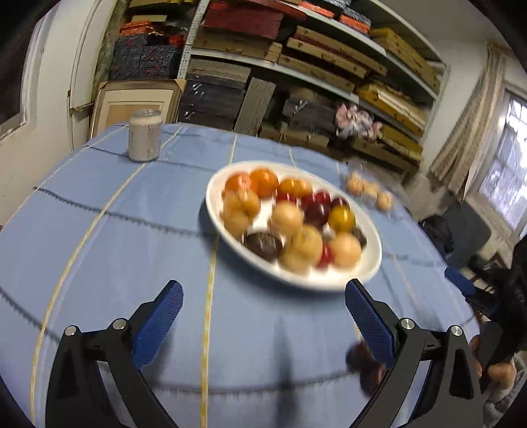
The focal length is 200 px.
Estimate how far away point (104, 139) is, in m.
0.326
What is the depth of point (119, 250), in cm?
17.4
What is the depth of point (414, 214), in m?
1.370
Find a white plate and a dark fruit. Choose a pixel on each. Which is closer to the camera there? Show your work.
White plate: pixel (368, 259), depth ≈ 24.3 cm
Dark fruit: pixel (264, 244), depth ≈ 20.0 cm
Comparison: 20.0 < 24.3
Answer: dark fruit
